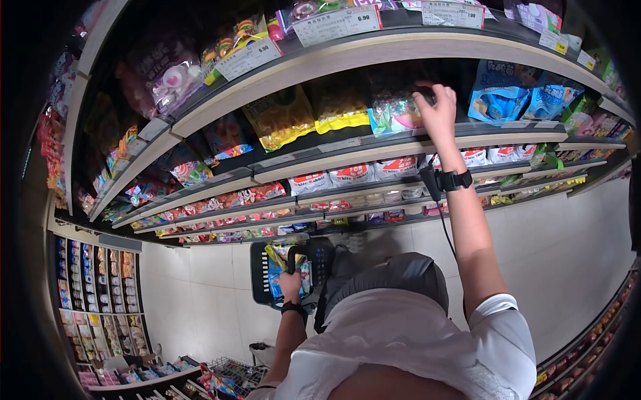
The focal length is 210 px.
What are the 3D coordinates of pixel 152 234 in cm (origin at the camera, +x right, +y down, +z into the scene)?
(-166.0, 28.0, 133.6)

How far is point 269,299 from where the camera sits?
3.704ft

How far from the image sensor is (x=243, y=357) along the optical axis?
1.42 metres

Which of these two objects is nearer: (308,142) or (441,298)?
(441,298)

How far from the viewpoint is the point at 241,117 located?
0.52m

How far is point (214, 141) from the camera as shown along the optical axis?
517 millimetres

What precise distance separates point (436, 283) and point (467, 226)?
0.588 feet

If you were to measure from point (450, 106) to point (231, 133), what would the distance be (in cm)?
53.0

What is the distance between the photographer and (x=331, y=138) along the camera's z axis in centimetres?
48.5

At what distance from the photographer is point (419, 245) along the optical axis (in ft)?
4.24

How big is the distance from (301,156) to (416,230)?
1093 millimetres

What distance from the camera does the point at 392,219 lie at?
48.57 inches

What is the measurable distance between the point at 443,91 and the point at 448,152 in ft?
0.38

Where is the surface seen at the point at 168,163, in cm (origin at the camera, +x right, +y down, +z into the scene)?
(-55.2, -13.9, 51.4)

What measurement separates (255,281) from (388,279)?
89.7cm

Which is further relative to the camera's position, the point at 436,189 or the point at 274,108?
the point at 274,108

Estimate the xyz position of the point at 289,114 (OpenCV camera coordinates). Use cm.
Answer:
(-10.6, -22.3, 46.7)

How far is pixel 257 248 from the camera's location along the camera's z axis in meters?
1.13

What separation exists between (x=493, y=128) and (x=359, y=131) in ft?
1.12

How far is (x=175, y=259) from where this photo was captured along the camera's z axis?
1875mm
